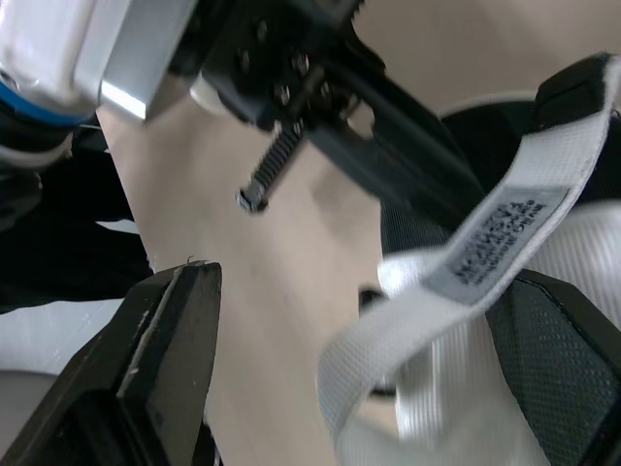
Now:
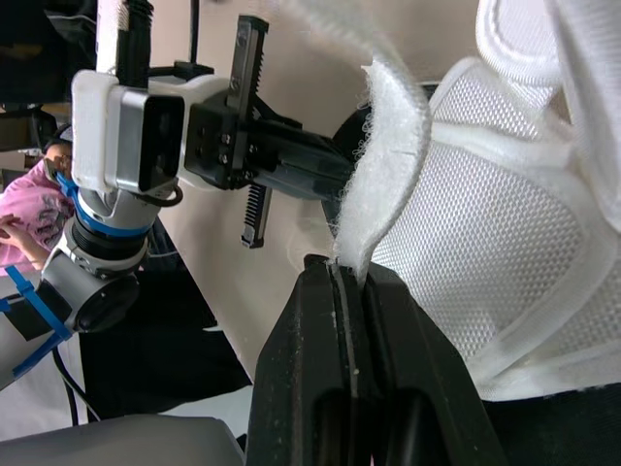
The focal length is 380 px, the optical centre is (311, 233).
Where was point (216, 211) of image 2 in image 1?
[187, 127]
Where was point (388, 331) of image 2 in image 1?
on the gripper
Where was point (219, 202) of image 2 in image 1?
[196, 118]
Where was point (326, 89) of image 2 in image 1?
[431, 33]
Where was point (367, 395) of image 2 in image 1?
on the gripper
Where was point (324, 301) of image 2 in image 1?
on the gripper
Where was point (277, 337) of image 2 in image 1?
on the gripper
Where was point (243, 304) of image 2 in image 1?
hidden
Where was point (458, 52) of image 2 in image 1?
out of view
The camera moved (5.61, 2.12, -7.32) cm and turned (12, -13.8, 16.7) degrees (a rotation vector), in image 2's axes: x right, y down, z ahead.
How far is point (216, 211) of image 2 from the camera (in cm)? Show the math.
Same point in image 1: (187, 127)
Lens distortion: small
Corrected for the turn = (187, 127) rotated by (-12, 13.8, -16.7) degrees = (272, 236)
Parallax in x = 272 − 216 = 56 px
Pixels from centre = 272 − 311 = -39 px
Depth = (focal length × move right − pixels from centre × move ahead) ÷ parallax = (380 × 5.61 − (-39) × (-7.32)) ÷ 56 = (2131.8 − 285.48) ÷ 56 = 1846.32 ÷ 56 = 33.0 cm
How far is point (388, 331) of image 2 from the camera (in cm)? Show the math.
Same point in image 1: it moves with the camera, so can't triangulate
Depth by eye ≈ 6.4 cm
